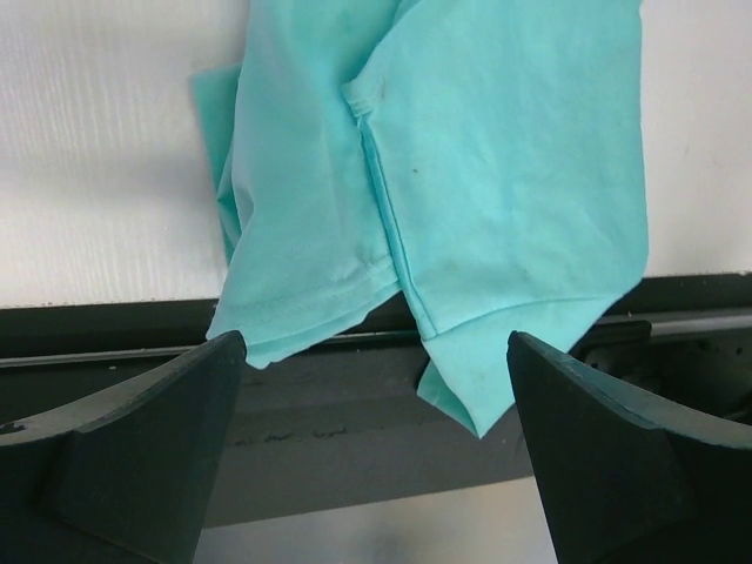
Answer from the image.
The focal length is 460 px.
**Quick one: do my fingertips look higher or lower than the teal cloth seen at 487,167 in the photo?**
lower

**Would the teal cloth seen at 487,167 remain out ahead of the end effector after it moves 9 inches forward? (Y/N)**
N

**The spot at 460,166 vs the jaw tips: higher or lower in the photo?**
higher

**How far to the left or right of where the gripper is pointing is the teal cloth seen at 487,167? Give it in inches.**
right by 2.3 inches

